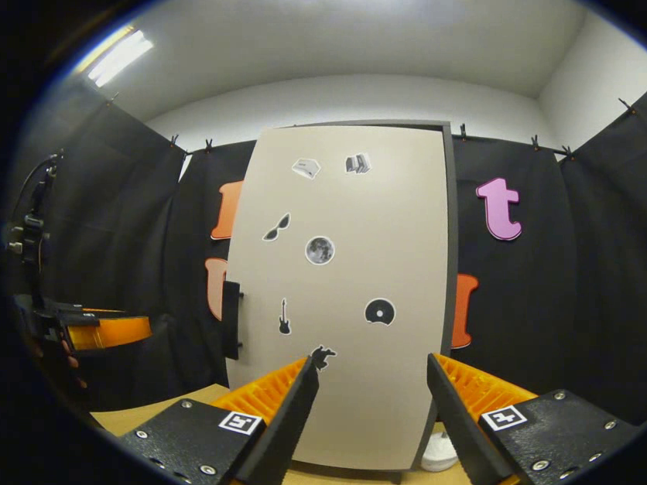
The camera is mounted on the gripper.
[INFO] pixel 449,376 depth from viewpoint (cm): 10.1
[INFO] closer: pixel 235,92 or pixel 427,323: pixel 427,323
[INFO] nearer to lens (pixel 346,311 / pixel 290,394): pixel 290,394
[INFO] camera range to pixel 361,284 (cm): 38.5
